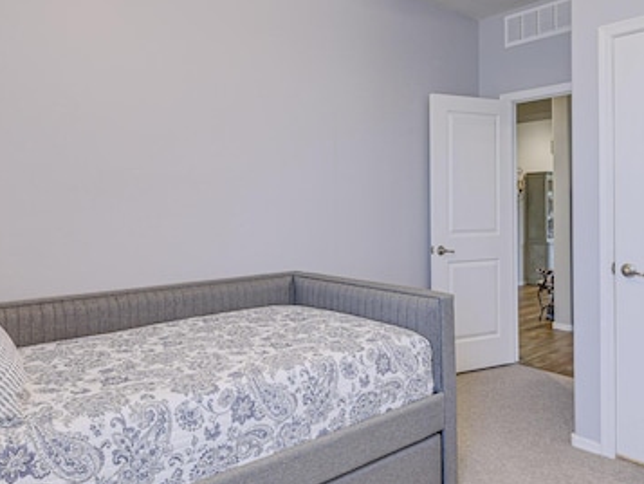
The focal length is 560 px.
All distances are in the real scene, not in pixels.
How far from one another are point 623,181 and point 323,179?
1644 millimetres

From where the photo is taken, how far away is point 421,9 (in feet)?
13.1

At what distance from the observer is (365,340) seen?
87.9 inches

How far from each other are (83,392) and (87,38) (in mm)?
1673

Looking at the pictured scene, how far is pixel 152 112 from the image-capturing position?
2728 millimetres

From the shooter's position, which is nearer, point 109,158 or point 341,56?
point 109,158

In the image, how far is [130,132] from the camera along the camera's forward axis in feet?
8.74

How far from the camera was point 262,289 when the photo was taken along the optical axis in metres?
3.04

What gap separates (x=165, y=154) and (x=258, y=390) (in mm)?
1452

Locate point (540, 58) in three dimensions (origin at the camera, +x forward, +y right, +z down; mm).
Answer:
(4062, 1613, -1360)

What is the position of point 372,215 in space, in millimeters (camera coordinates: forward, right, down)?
(3757, 339, -183)

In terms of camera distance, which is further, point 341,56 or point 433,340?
point 341,56

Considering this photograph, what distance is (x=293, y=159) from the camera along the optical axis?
10.9 feet

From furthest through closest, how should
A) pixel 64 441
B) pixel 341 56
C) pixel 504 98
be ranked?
pixel 504 98 > pixel 341 56 > pixel 64 441

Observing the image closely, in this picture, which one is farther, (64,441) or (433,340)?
(433,340)

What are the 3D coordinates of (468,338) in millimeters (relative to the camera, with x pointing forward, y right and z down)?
(4167, 1074, 702)

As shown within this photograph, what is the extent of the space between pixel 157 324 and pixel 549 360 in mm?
3264

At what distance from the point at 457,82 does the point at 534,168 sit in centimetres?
451

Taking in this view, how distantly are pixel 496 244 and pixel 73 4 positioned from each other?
10.7ft

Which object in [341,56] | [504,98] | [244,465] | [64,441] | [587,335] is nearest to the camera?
[64,441]

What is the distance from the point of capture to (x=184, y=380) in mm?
1750

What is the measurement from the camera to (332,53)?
348cm

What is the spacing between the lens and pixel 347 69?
3568 mm
